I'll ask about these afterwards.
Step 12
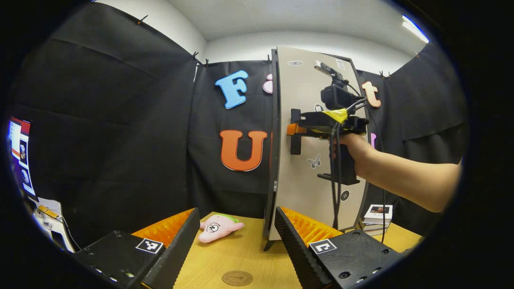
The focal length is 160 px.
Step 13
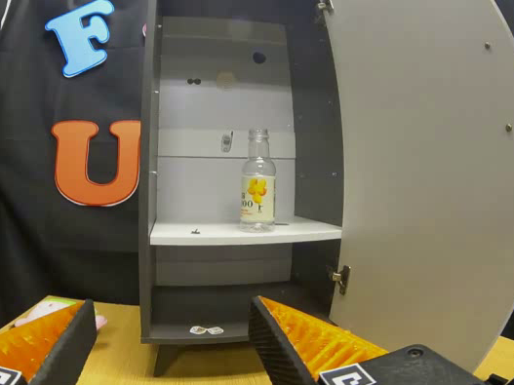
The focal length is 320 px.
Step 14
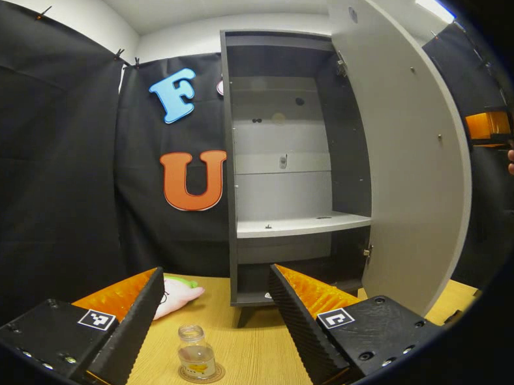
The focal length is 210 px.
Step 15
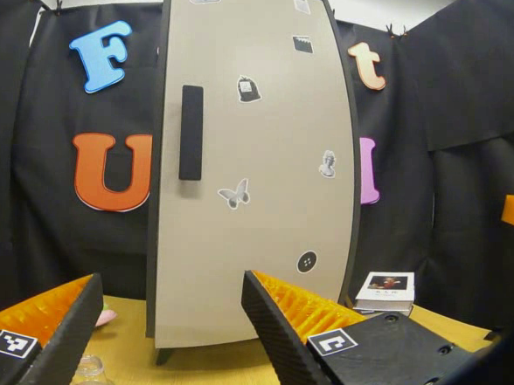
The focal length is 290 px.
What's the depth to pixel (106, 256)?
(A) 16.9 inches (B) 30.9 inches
B
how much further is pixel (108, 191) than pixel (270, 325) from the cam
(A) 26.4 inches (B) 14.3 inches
A
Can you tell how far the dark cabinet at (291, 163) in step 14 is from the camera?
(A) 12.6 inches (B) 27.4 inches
B
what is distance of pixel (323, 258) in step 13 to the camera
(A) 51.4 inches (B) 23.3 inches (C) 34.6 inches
B
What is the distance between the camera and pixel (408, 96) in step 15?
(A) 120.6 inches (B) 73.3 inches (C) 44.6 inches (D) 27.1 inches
C
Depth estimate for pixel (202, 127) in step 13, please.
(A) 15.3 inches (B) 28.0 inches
B
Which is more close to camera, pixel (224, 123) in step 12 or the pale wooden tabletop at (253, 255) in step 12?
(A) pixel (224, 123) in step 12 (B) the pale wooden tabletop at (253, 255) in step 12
B
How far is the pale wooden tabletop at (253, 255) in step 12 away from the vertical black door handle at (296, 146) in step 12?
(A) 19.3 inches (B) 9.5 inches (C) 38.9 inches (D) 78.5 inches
A
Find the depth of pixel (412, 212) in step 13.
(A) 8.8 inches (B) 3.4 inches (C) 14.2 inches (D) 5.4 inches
C
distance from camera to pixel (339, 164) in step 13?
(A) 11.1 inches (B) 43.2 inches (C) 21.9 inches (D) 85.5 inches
C
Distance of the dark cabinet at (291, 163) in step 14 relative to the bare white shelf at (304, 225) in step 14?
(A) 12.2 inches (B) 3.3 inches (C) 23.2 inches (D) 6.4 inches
A
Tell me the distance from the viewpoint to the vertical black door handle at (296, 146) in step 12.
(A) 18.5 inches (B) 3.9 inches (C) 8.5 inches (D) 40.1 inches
A
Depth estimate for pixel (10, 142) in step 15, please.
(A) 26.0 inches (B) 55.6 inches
A
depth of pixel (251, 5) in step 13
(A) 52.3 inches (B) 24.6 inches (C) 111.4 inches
B
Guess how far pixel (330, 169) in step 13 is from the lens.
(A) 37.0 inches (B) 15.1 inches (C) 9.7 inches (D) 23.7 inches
D
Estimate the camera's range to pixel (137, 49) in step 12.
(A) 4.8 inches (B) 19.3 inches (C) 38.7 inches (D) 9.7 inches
B
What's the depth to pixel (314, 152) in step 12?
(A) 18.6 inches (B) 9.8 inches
A
